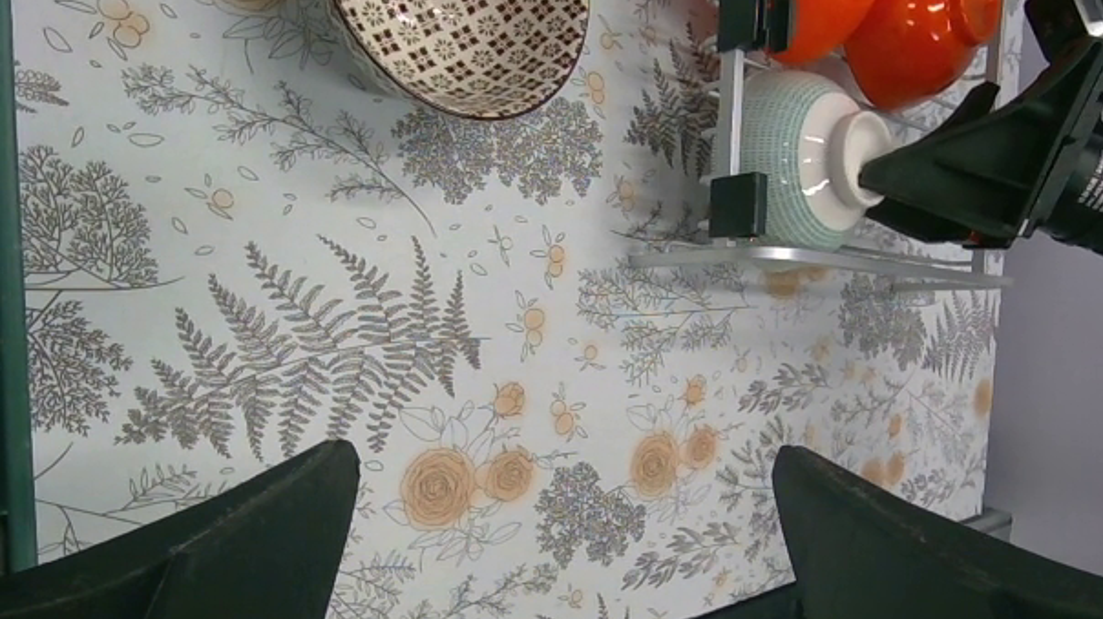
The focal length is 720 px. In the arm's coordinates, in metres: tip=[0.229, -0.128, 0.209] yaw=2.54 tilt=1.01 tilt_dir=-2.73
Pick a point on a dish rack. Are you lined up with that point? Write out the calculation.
Dish rack: at (915, 272)
Where the gripper would land if lowered vertically: (271, 389)
Offset right in the image ~ 0.356 m
Offset up in the image ~ 0.058 m
Image right, in the arm's axes = (cos(yaw), sin(yaw)) = (cos(2.54), sin(2.54)) = (-0.824, 0.566)
Image up, in the arm's axes = (-sin(yaw), cos(yaw)) = (-0.566, -0.824)
Move = offset right * image right + offset up * image up = 0.356 * (-0.824, 0.566) + 0.058 * (-0.566, -0.824) = (-0.326, 0.154) m
Goal = tip + move = (0.229, -0.128) + (-0.326, 0.154) = (-0.097, 0.026) m
Length of the move = sqrt((-0.326)**2 + 0.154**2) = 0.361 m
Lined up (within 0.02 m)? 0.361 >= 0.02, so no
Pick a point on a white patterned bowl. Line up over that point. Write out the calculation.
White patterned bowl: at (809, 136)
Where the gripper would land if lowered vertically: (271, 389)
Offset right in the image ~ 0.232 m
Offset up in the image ~ 0.121 m
Image right, in the arm's axes = (cos(yaw), sin(yaw)) = (cos(2.54), sin(2.54)) = (-0.824, 0.566)
Image up, in the arm's axes = (-sin(yaw), cos(yaw)) = (-0.566, -0.824)
Move = offset right * image right + offset up * image up = 0.232 * (-0.824, 0.566) + 0.121 * (-0.566, -0.824) = (-0.260, 0.032) m
Goal = tip + move = (0.229, -0.128) + (-0.260, 0.032) = (-0.031, -0.096) m
Length of the move = sqrt((-0.260)**2 + 0.032**2) = 0.262 m
Lined up before moving (within 0.02 m)? 0.262 >= 0.02, so no
